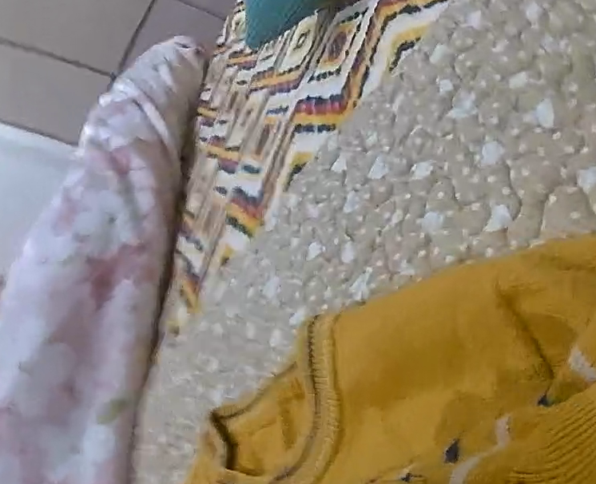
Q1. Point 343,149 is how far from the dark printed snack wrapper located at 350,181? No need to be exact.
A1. I can't spot any dark printed snack wrapper.

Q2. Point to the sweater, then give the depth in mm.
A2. 514,466, 75 mm

